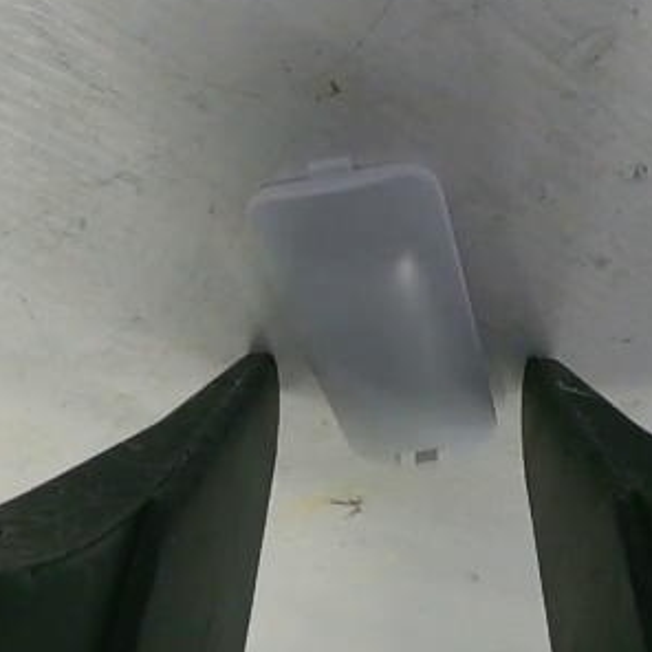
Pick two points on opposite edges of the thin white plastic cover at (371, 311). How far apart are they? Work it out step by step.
Physical size: about 2.8 cm
Edge pixels: (298, 336), (463, 281)
Size in pixels = sqrt((463 - 298)^2 + (336 - 281)^2) = 174 px
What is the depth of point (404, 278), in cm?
12.7
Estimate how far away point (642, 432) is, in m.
0.10
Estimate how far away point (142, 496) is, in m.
0.08
